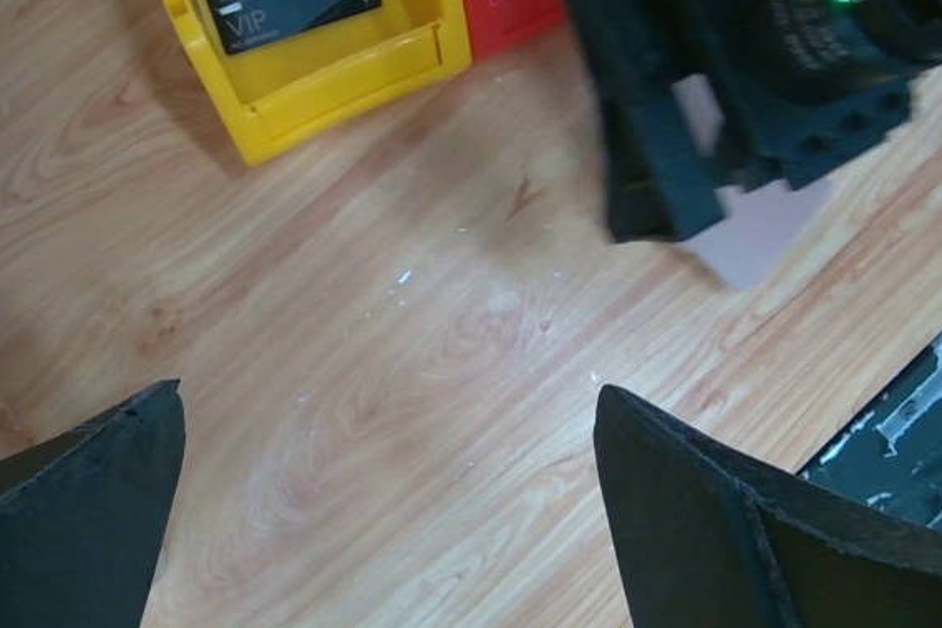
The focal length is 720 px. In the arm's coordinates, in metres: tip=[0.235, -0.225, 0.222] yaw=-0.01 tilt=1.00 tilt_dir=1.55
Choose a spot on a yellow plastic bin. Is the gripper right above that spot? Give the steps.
Yellow plastic bin: at (344, 93)
Going straight down, the gripper lands at: (375, 396)
Error right in the image ≈ -0.017 m
Error up in the image ≈ 0.139 m
Image right, in the arm's axes = (cos(yaw), sin(yaw)) = (cos(-0.01), sin(-0.01)) = (1.000, -0.010)
Image up, in the arm's axes = (-sin(yaw), cos(yaw)) = (0.010, 1.000)
Move = error right * image right + error up * image up = -0.017 * (1.000, -0.010) + 0.139 * (0.010, 1.000) = (-0.016, 0.139) m
New position = tip + move = (0.235, -0.225) + (-0.016, 0.139) = (0.219, -0.086) m
Length of the move = sqrt((-0.016)^2 + 0.139^2) = 0.140 m
Lined up (within 0.02 m)? 0.140 >= 0.02, so no
